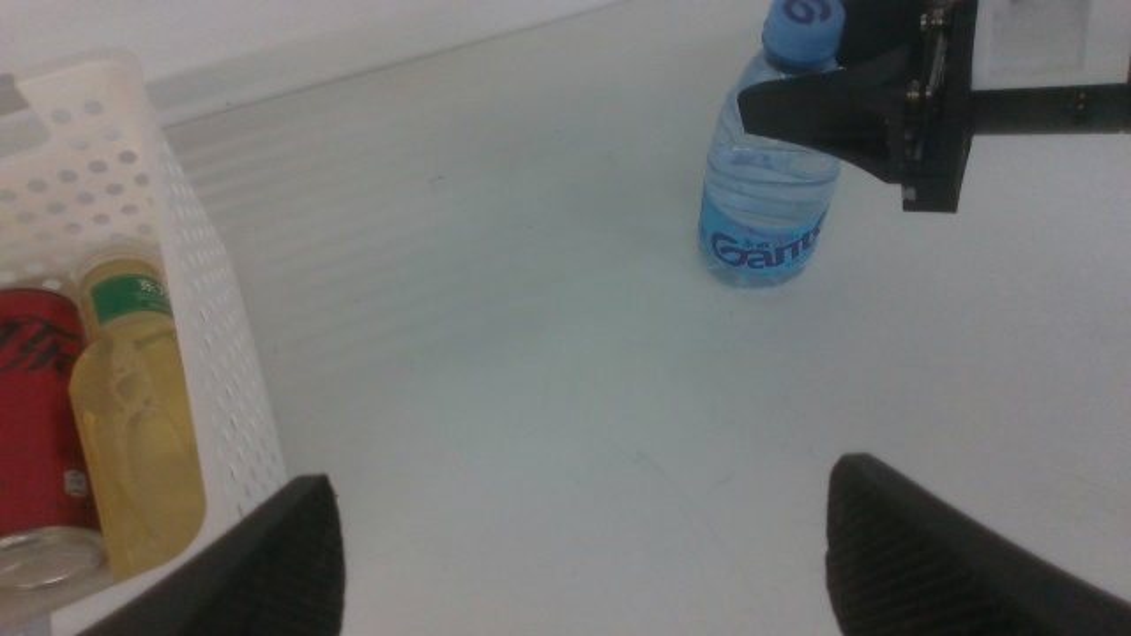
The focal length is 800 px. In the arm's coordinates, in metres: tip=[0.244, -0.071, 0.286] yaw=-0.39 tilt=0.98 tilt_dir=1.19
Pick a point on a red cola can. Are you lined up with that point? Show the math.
Red cola can: pixel (36, 416)
Going straight down, the gripper lands: below the image
Offset right in the image ≈ -0.236 m
Offset up in the image ≈ 0.126 m
Image right, in the arm's axes = (cos(yaw), sin(yaw)) = (cos(-0.39), sin(-0.39)) = (0.925, -0.380)
Image up, in the arm's axes = (-sin(yaw), cos(yaw)) = (0.380, 0.925)
Move = offset right × image right + offset up × image up = -0.236 × (0.925, -0.380) + 0.126 × (0.380, 0.925) = (-0.170, 0.206) m
New position = tip + move = (0.244, -0.071) + (-0.170, 0.206) = (0.074, 0.135) m
Distance to move = √((-0.170)² + 0.206²) = 0.267 m
Lined up (within 0.02 m)? 0.267 ≥ 0.02, so no
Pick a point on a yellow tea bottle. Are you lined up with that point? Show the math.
Yellow tea bottle: pixel (131, 433)
Going straight down, the gripper lands: below the image
Offset right in the image ≈ -0.191 m
Offset up in the image ≈ 0.116 m
Image right, in the arm's axes = (cos(yaw), sin(yaw)) = (cos(-0.39), sin(-0.39)) = (0.925, -0.380)
Image up, in the arm's axes = (-sin(yaw), cos(yaw)) = (0.380, 0.925)
Move = offset right × image right + offset up × image up = -0.191 × (0.925, -0.380) + 0.116 × (0.380, 0.925) = (-0.133, 0.180) m
New position = tip + move = (0.244, -0.071) + (-0.133, 0.180) = (0.111, 0.109) m
Distance to move = √((-0.133)² + 0.180²) = 0.224 m
Lined up (within 0.02 m)? 0.224 ≥ 0.02, so no
